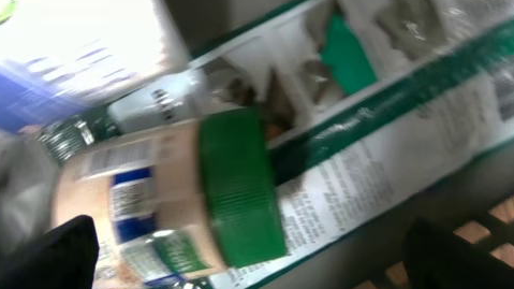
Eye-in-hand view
### The green lid is fixed in place; which horizontal direction should the barcode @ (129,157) be shifted to reach it?
1) right
2) left
1)

### Is it true that advancing the gripper 6 cm would make its fingertips overshoot the barcode?
1) Yes
2) No
1)

